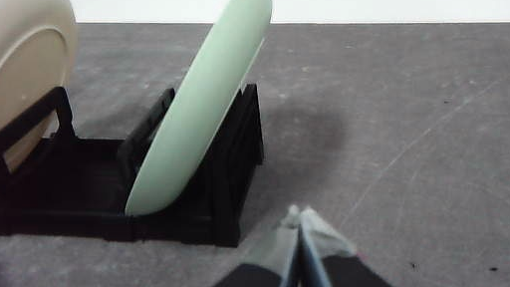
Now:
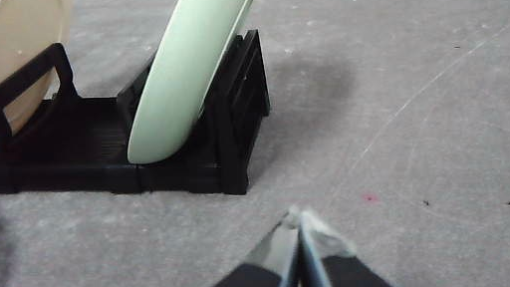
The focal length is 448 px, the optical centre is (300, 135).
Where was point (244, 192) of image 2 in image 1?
[236, 245]
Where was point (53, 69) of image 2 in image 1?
[53, 111]
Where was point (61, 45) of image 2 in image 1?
[62, 88]
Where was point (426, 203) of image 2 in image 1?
[412, 265]
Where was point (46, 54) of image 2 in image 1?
[47, 97]
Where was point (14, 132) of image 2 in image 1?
[12, 170]
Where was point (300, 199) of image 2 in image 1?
hidden
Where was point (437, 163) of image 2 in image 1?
[424, 224]
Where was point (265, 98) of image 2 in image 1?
[260, 147]
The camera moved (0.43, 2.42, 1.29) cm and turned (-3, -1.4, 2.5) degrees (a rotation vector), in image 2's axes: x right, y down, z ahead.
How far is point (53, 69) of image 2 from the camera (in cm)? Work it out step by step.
In image 1: (53, 111)
Lens distortion: small
Without the rotation = (53, 111) rotated by (3, 1.4, -2.5) degrees = (65, 98)
Disparity in y = 98 − 69 = 29 px
Pixels from centre = 98 − 135 = -37 px
Depth = (focal length × move down − pixels from centre × move ahead) ÷ disparity = (448 × 2.42 − (-37) × 1.29) ÷ 29 = (1084.16 − (-47.73)) ÷ 29 = 1131.89 ÷ 29 = 39.0 cm
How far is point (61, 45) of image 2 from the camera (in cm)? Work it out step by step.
In image 1: (62, 88)
Lens distortion: small
Without the rotation = (62, 88) rotated by (3, 1.4, -2.5) degrees = (72, 75)
Disparity in y = 75 − 45 = 30 px
Pixels from centre = 75 − 135 = -60 px
Depth = (focal length × move down − pixels from centre × move ahead) ÷ disparity = (448 × 2.42 − (-60) × 1.29) ÷ 30 = (1084.16 − (-77.4)) ÷ 30 = 1161.56 ÷ 30 = 38.7 cm
